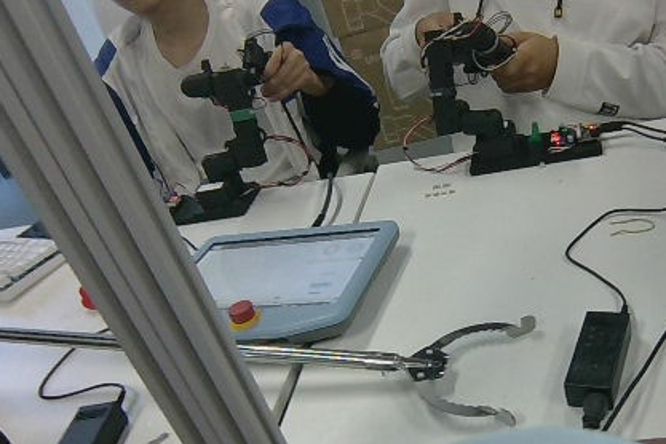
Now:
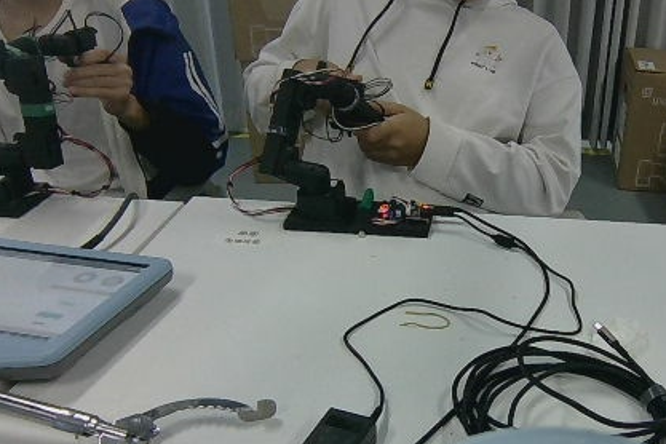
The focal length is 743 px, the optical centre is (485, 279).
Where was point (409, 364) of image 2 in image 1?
[633, 266]
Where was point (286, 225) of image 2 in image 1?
[472, 172]
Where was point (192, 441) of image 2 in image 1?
[476, 360]
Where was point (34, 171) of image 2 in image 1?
[244, 172]
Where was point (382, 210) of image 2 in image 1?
[554, 138]
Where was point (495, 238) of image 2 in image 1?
out of view
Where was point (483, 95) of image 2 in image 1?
[611, 9]
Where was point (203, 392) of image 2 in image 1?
[469, 320]
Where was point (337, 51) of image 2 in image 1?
[460, 4]
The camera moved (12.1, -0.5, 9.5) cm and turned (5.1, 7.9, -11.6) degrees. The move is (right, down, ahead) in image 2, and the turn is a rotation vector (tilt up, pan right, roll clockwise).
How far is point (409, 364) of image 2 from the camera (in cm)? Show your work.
Same point in image 1: (633, 266)
Lens distortion: small
With the camera's turn undone = (633, 266) rotated by (-5.1, -7.9, 11.6) degrees = (523, 351)
Disparity in x = 523 - 409 = 114 px
Pixels from centre = 523 - 485 = 38 px
Depth = (focal length × move right - pixels from centre × move ahead) / disparity = (743 × 12.1 - 38 × 9.5) / 114 = (8990.3 - 361) / 114 = 8629.3 / 114 = 75.7 cm
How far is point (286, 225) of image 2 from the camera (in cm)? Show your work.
Same point in image 1: (472, 172)
Lens distortion: small
With the camera's turn undone = (472, 172) rotated by (-5.1, -7.9, 11.6) degrees = (385, 227)
Disparity in x = 385 - 286 = 99 px
Pixels from centre = 385 - 485 = -100 px
Depth = (focal length × move right - pixels from centre × move ahead) / disparity = (743 × 12.1 - (-100) × 9.5) / 99 = (8990.3 - (-950)) / 99 = 9940.3 / 99 = 100.4 cm
